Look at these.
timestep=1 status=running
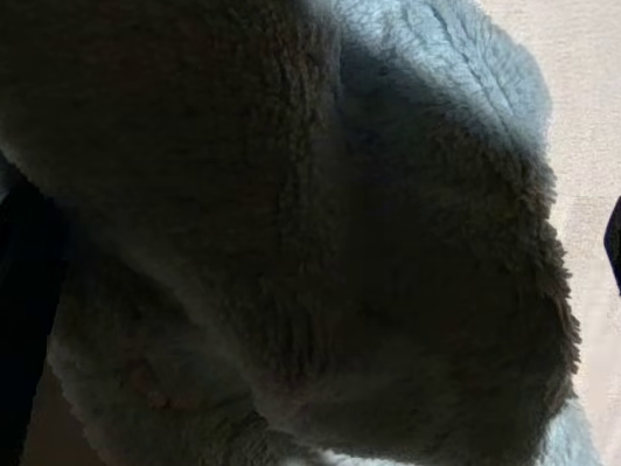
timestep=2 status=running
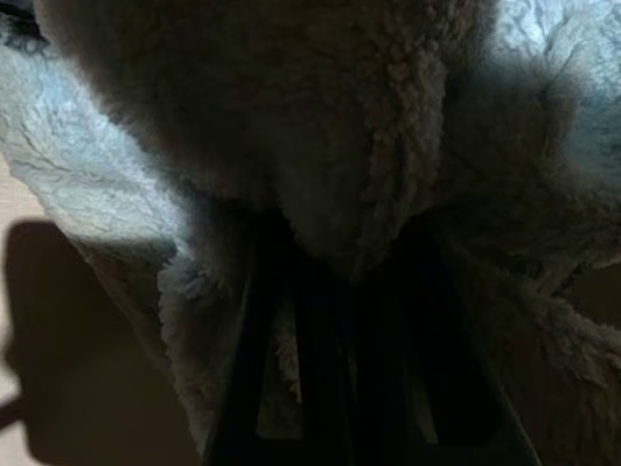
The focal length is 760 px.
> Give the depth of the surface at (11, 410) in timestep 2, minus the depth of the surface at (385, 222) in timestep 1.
3.5 cm
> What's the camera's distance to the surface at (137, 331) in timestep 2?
About 13.7 cm
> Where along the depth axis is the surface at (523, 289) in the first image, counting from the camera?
About 11.5 cm
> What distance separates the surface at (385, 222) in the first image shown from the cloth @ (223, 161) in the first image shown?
About 2.7 cm
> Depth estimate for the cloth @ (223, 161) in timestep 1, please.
About 9.9 cm
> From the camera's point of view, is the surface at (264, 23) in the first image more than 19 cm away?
No
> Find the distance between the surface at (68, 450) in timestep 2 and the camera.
About 15.2 cm
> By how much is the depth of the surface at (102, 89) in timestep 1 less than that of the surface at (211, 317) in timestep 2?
3.0 cm
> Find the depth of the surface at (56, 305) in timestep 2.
About 14.0 cm
